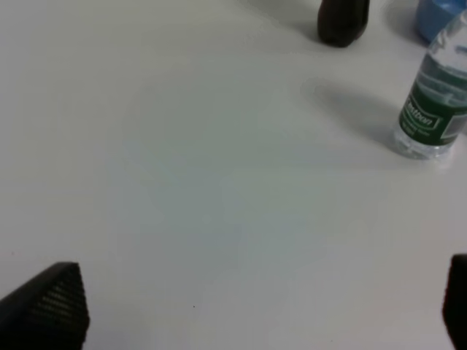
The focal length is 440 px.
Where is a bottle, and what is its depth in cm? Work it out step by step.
Pixel: (343, 18)
Opposite edges: (317, 23), (366, 23)
Span in pixels = 366 - 317 = 49 px
Real span ≈ 5.4 cm
Distance = focal length × real span / span in pixels = 440 × 5.4 / 49 = 48.5 cm
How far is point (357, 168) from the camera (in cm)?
39.8
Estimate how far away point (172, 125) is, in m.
0.423
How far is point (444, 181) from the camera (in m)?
0.391
